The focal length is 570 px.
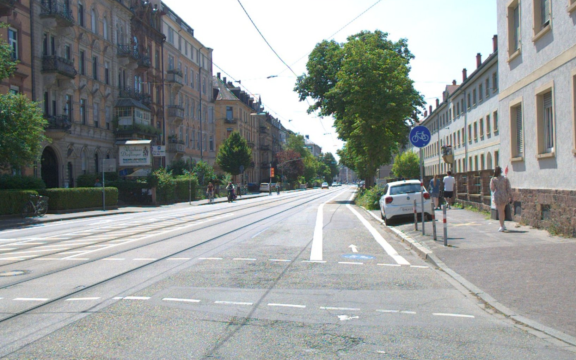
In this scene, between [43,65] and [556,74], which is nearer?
[556,74]

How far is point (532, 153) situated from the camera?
637 inches

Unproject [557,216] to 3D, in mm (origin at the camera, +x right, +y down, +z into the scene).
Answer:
(6336, 812, 13507)

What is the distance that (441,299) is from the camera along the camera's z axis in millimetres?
7859

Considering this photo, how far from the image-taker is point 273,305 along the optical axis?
24.2 feet

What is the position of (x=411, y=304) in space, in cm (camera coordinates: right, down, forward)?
(159, 153, 737)

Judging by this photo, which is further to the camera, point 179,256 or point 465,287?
point 179,256

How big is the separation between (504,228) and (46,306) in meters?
12.0

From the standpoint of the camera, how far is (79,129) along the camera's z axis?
43490 millimetres

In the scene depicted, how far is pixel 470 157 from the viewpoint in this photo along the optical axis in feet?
186

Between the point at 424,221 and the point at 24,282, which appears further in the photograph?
the point at 424,221

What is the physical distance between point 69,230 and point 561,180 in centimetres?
1633

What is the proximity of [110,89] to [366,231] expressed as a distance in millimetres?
37328

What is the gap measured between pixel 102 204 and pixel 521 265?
29183mm

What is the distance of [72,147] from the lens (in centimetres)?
4246

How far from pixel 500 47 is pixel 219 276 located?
46.4 ft

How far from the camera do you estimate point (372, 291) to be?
8.20 meters

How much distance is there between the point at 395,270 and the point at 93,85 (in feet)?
134

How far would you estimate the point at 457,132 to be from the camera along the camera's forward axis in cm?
6303

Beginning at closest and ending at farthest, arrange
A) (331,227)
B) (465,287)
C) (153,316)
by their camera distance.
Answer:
(153,316)
(465,287)
(331,227)

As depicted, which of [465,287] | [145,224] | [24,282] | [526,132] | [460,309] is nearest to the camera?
[460,309]

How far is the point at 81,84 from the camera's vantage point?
44.1 metres

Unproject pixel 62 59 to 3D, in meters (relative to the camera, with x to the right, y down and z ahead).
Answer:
(-15.52, -7.86, 38.81)
